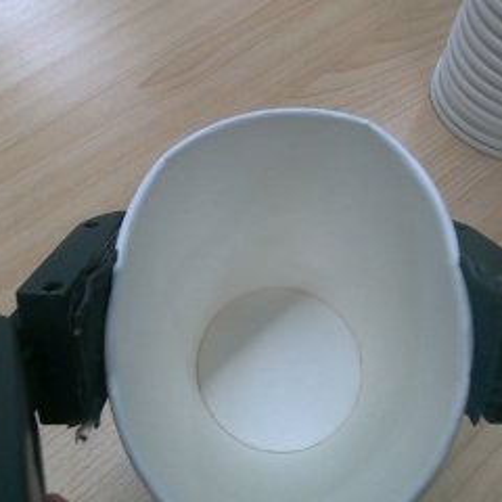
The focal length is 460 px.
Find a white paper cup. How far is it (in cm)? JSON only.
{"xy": [289, 310], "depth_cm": 14.5}
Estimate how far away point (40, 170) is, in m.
0.197
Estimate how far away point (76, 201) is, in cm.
18.8
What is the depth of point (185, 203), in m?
0.105
